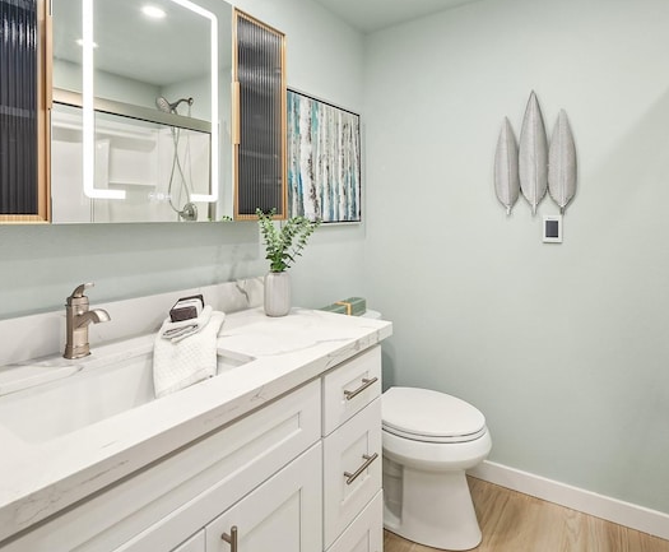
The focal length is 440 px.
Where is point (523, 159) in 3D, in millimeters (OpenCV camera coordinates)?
(888, -546, 2034)

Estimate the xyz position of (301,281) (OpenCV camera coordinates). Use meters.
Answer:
(-0.15, 0.02, 2.12)

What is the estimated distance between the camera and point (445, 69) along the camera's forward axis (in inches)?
88.6

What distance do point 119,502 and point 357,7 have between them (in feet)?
7.59

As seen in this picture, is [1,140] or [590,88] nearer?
[1,140]

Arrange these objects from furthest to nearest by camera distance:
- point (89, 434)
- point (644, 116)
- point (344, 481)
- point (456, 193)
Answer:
point (456, 193)
point (644, 116)
point (344, 481)
point (89, 434)

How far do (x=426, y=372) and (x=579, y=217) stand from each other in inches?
43.5

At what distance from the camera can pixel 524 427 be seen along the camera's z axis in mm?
2140

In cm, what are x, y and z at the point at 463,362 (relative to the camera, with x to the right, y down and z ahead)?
(68, 45, 230)

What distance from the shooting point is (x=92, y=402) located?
115cm

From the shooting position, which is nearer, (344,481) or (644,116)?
(344,481)

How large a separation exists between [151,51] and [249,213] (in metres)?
0.61

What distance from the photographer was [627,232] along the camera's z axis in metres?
1.83

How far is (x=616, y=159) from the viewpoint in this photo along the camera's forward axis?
6.01 feet

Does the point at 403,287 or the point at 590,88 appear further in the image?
the point at 403,287

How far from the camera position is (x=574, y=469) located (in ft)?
6.61

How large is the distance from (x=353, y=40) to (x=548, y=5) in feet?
3.27

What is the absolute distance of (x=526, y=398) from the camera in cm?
213

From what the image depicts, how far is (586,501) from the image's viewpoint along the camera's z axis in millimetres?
1976

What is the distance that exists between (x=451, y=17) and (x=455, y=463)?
2.11m

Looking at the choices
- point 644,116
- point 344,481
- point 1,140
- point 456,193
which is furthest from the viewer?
point 456,193

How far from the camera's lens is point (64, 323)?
1.23 metres

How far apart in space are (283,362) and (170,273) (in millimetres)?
650
